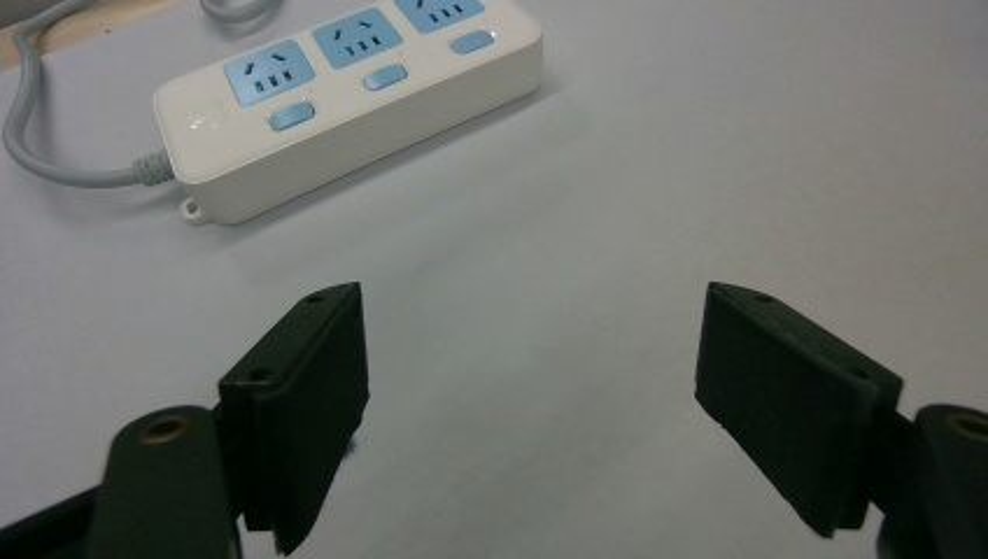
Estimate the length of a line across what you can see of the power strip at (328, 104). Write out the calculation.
Actual span ~ 16.4 cm
Edges: (174, 163), (538, 26)
Apparent span = sqrt((538 - 174)**2 + (163 - 26)**2) = 389 px
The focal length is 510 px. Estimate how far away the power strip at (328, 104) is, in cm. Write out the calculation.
Depth = focal length * actual span / apparent span = 510 * 16.4 / 389 = 21.5 cm
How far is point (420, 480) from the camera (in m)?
0.159
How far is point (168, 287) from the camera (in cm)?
20.3
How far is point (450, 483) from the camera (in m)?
0.159
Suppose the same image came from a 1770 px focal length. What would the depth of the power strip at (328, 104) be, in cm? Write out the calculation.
Depth = focal length * actual span / apparent span = 1770 * 16.4 / 389 = 74.6 cm
